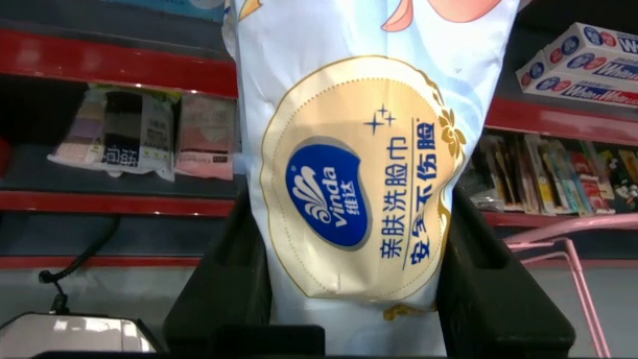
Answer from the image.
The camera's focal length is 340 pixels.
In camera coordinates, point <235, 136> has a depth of seventy-two centimetres.
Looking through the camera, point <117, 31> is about thirty-three centimetres away.
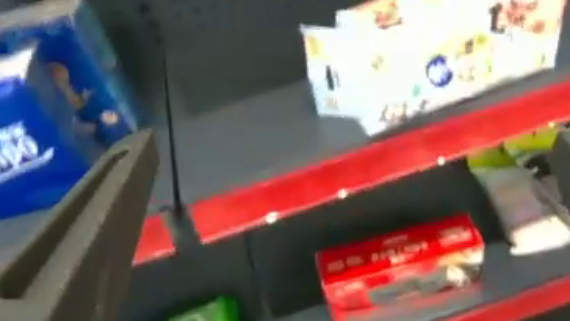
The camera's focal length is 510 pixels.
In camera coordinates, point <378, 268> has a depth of seventy centimetres.
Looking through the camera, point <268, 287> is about eighty-six centimetres away.
